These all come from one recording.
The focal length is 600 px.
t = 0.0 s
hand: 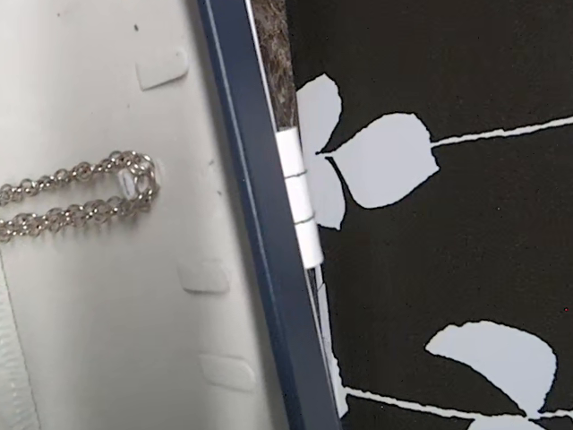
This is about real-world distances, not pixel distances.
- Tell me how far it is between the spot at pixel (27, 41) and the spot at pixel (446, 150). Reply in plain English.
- 425 millimeters
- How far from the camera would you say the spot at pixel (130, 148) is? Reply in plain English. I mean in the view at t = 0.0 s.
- It's roughly 172 millimeters from the lens.
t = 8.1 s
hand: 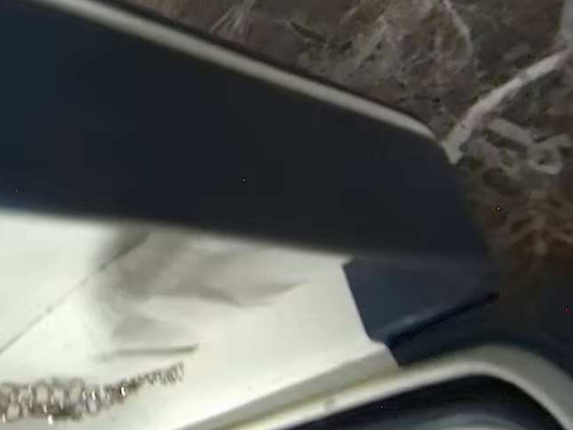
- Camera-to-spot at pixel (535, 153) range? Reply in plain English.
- Roughly 186 millimeters.
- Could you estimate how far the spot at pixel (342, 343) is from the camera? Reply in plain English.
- Its depth is about 146 millimeters.
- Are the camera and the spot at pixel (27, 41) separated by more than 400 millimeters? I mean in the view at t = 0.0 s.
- no
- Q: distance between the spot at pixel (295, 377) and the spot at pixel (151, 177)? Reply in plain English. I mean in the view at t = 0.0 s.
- Roughly 62 millimeters.
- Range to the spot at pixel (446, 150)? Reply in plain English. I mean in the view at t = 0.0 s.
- Estimated at 549 millimeters.
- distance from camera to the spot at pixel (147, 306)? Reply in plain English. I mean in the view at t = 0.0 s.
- Roughly 182 millimeters.
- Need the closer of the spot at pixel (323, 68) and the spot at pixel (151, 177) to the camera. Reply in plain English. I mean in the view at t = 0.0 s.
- The spot at pixel (151, 177), I think.
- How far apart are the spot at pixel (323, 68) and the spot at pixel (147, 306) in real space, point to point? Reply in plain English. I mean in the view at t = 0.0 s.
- Around 458 millimeters, point to point.
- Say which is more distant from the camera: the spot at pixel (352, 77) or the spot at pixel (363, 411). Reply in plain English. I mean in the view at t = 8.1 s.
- The spot at pixel (352, 77) is further.
